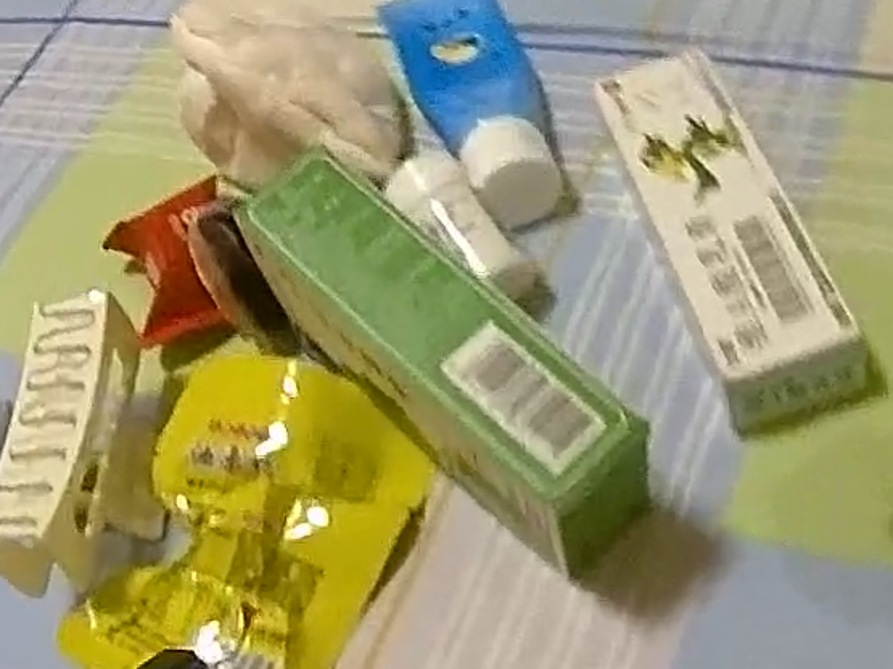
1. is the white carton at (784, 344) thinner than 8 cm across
yes
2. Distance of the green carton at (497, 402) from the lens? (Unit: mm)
267
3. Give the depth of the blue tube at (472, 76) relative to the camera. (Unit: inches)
16.0
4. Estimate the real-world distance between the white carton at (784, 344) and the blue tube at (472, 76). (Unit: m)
0.167
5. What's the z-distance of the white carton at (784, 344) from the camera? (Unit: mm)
301
